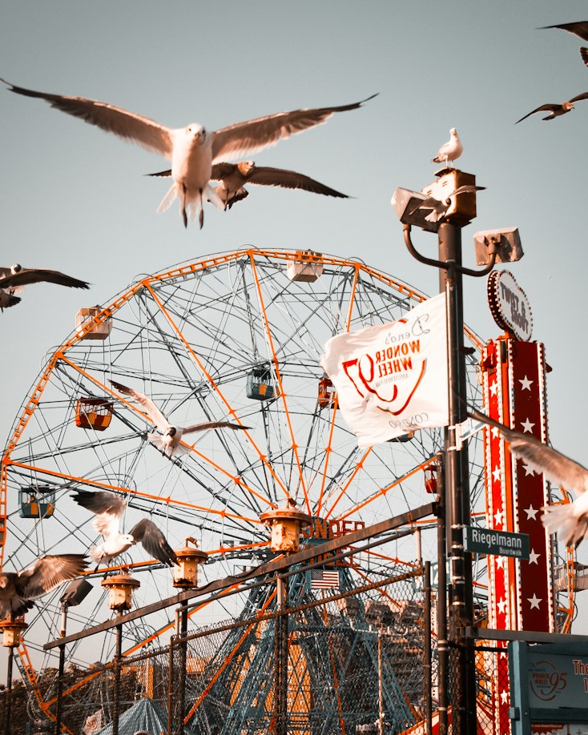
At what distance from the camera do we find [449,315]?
6.72 metres

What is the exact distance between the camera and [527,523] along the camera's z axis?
14722mm

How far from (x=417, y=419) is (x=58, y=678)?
7.01 meters

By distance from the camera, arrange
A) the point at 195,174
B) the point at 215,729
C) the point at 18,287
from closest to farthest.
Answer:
the point at 195,174, the point at 18,287, the point at 215,729

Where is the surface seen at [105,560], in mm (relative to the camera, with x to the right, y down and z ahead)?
(-2357, 2417, 14681)

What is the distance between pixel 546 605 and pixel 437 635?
28.2 ft

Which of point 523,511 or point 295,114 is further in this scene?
point 523,511

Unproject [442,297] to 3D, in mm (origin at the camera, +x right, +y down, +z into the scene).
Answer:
(853, -402, 6781)

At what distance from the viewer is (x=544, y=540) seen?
14.9 m

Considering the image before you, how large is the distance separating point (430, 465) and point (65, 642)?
17.4m

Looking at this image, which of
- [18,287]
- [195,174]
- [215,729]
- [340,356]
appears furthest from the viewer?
[215,729]

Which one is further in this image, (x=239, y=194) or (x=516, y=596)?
(x=516, y=596)

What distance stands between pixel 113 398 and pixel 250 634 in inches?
429

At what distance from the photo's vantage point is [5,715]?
13627mm

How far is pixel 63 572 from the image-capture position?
44.8 feet

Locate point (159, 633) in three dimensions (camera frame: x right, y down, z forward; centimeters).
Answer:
(-276, 545, 2399)

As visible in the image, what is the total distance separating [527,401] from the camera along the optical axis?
15.5 meters

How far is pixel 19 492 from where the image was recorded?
1215 inches

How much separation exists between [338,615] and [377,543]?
56.7 feet

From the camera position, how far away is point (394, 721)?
18071 mm

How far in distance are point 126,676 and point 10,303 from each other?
4174 millimetres

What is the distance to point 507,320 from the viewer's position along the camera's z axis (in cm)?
1275

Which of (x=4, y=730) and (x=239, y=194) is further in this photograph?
(x=4, y=730)
